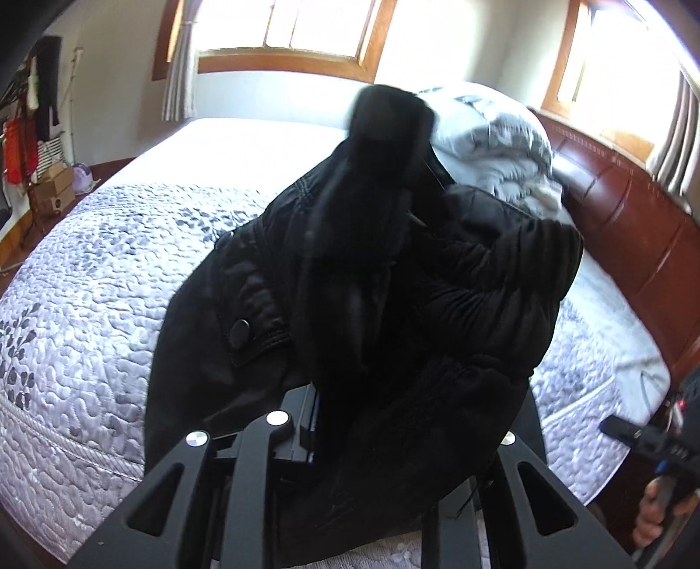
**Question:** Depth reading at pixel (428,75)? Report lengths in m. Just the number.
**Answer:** 1.464

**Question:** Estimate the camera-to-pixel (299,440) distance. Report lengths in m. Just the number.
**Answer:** 0.069

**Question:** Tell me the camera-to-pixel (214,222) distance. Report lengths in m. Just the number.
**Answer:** 0.443

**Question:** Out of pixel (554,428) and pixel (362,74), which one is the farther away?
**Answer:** pixel (362,74)

